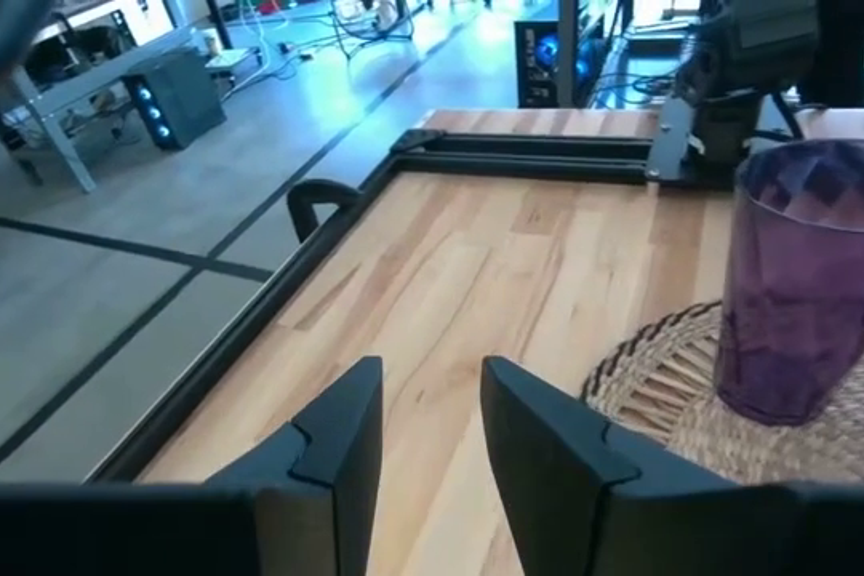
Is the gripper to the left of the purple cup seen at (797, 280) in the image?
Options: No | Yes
Yes
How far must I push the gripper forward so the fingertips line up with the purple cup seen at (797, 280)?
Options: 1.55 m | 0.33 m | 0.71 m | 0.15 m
0.15 m
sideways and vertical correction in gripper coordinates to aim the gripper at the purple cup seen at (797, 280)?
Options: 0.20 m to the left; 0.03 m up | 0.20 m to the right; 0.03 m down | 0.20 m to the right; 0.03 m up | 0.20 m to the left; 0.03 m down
0.20 m to the right; 0.03 m down
